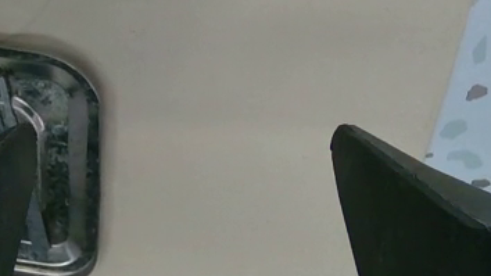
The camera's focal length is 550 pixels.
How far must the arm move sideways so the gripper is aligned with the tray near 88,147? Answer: 5.6 cm left
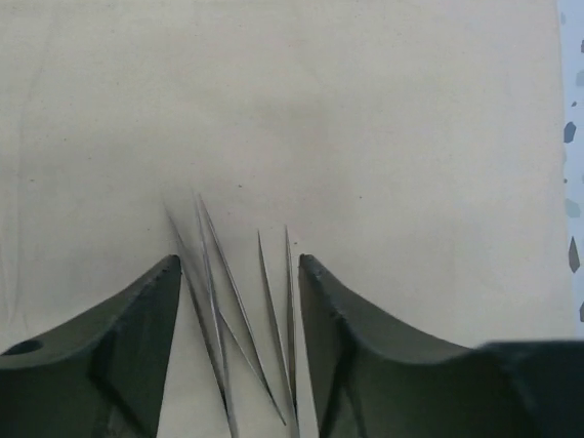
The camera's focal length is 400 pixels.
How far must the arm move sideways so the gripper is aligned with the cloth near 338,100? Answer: 5.1 cm right
